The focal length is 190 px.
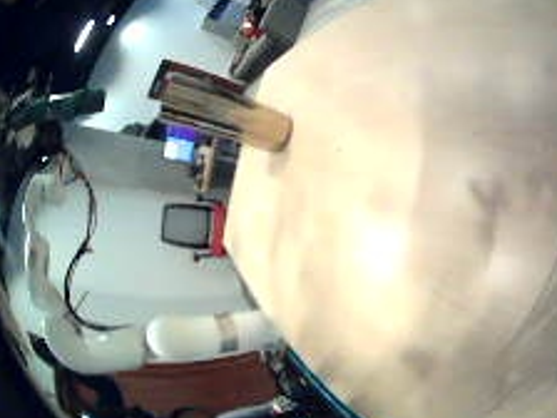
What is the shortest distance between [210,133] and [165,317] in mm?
415

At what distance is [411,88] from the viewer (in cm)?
17.2

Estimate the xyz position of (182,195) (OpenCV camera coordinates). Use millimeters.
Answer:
(-1331, -172, 2490)

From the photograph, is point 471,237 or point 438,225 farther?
point 438,225

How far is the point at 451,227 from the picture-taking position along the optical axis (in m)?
0.133

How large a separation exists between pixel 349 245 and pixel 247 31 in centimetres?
361.1

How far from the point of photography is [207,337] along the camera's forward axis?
0.364m

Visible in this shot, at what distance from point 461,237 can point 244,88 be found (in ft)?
15.185

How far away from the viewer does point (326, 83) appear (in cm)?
32.5

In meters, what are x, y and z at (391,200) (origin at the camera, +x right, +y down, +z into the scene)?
(0.133, -0.009, 0.195)

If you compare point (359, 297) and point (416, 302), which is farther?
point (359, 297)

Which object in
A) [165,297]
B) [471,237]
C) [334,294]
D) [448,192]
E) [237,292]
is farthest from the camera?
[237,292]

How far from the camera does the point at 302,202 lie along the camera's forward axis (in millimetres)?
351

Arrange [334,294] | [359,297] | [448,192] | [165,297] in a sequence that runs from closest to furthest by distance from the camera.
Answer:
[448,192] → [359,297] → [334,294] → [165,297]

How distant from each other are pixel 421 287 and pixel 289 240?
0.255 metres

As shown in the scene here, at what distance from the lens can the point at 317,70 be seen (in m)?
0.359

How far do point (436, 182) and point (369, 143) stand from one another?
111mm

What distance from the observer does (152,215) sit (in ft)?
6.990

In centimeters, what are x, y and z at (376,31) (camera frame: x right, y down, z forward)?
(16.3, -32.6, 21.7)

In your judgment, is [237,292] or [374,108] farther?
[237,292]

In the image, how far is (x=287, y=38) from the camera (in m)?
1.988

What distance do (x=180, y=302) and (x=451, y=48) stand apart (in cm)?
238.3

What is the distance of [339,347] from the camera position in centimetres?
23.4
